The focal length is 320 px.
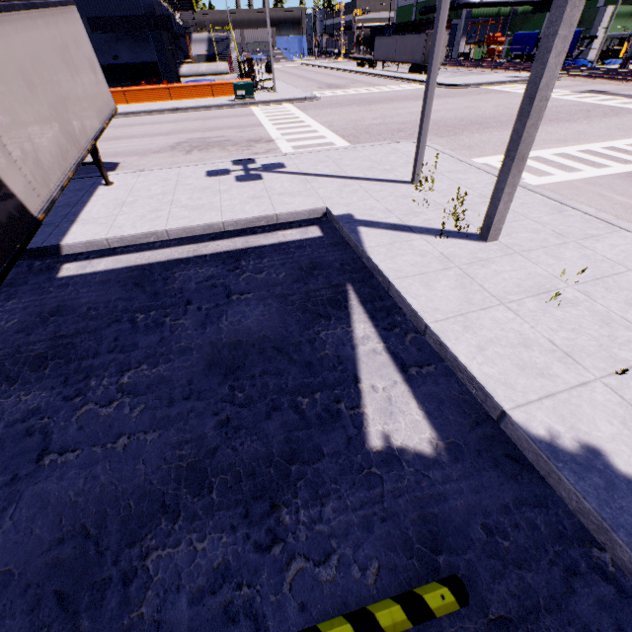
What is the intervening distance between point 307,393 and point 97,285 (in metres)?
5.07

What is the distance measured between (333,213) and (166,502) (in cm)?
619

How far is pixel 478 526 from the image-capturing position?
3.36 metres

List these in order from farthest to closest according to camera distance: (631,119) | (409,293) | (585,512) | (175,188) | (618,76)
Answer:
(618,76) → (631,119) → (175,188) → (409,293) → (585,512)

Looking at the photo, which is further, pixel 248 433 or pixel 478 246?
pixel 478 246

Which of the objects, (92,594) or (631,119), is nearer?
(92,594)

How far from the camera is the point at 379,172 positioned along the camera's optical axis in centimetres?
950

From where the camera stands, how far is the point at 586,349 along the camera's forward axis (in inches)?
154

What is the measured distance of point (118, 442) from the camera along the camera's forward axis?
4.11 m

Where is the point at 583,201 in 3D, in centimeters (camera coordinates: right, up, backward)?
(667, 285, -789)

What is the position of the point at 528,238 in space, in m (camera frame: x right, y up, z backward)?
(4.08, 1.49, -6.06)

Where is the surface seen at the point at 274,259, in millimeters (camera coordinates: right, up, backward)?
(-931, 1260, -7012)

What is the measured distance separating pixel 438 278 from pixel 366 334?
1481 mm

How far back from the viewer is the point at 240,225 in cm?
746

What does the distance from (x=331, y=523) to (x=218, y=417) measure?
196cm

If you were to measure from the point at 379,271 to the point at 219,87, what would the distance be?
28.2 meters

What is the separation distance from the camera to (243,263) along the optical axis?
693 cm

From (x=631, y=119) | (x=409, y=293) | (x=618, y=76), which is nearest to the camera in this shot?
(x=409, y=293)

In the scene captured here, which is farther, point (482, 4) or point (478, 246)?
point (482, 4)

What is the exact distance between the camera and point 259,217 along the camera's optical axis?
7.45 metres

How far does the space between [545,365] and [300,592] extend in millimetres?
3593

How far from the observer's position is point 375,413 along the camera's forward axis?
14.2 ft

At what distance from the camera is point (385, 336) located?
17.4 ft
